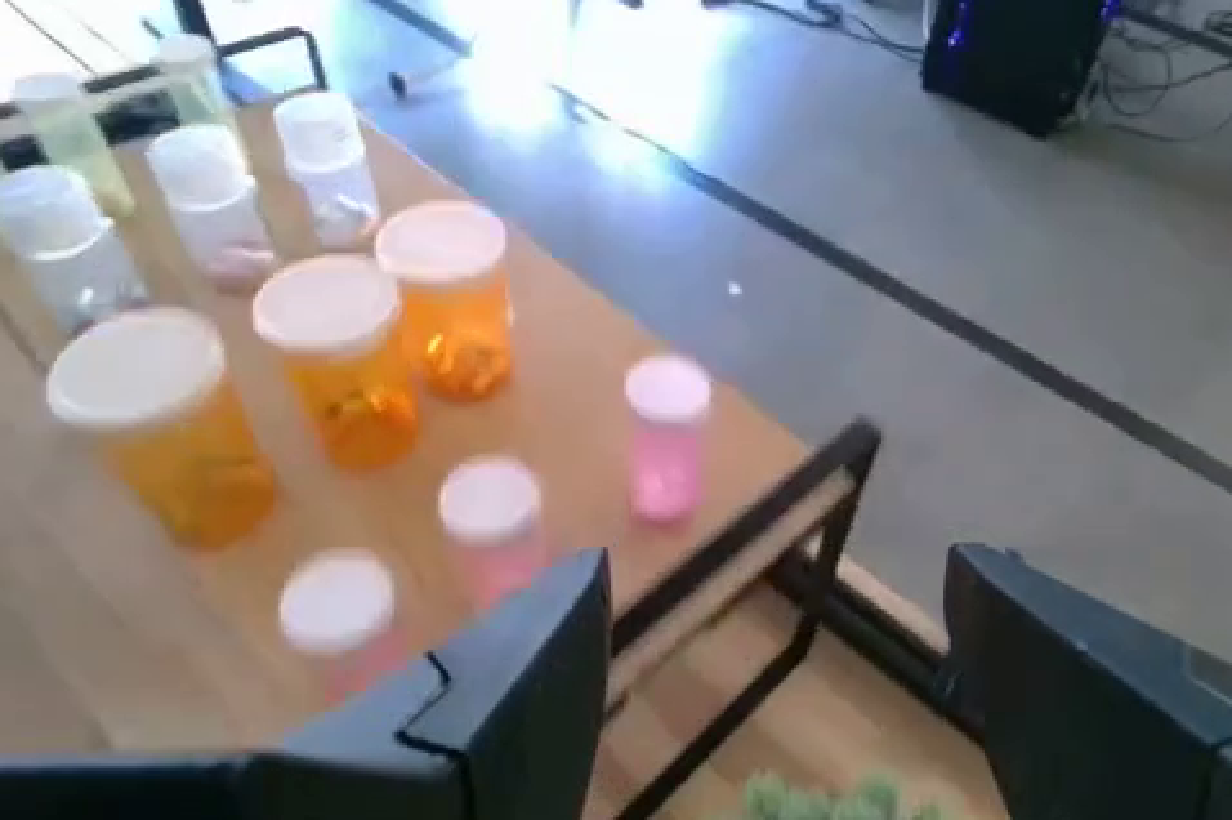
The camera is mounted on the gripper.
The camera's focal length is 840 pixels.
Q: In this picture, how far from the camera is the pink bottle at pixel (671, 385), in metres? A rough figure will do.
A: about 0.27 m
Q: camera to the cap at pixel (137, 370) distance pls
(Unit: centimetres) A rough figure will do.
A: about 24 cm
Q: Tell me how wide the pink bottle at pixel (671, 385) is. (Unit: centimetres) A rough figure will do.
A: about 2 cm
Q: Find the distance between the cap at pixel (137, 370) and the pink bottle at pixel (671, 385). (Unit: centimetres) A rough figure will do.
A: about 16 cm
